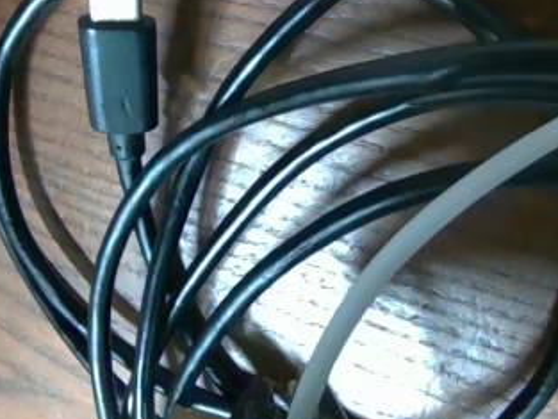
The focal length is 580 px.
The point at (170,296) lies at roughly 4.9 inches from the camera.
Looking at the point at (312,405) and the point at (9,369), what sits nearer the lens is the point at (312,405).
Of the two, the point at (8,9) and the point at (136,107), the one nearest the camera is the point at (136,107).
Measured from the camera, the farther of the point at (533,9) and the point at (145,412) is the point at (145,412).
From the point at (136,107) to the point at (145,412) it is 2.5 inches.
